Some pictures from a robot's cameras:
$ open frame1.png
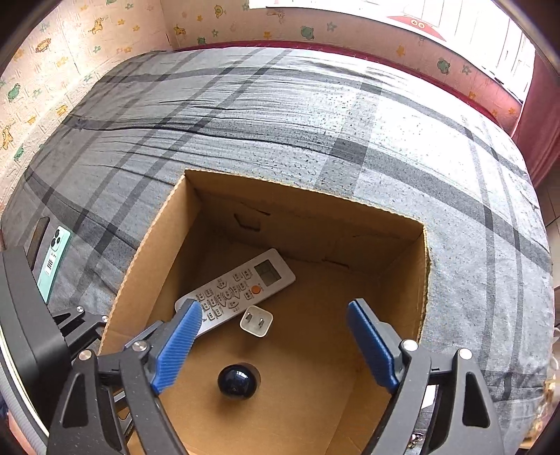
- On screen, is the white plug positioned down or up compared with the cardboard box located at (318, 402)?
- Up
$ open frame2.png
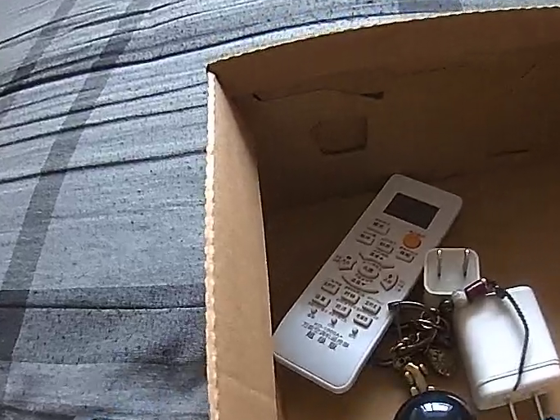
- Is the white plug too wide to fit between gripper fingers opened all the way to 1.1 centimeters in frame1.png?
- Yes
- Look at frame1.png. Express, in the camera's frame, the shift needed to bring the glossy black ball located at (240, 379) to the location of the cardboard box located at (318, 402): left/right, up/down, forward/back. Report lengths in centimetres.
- 7.6 centimeters right, 4.5 centimeters down and 1.6 centimeters forward
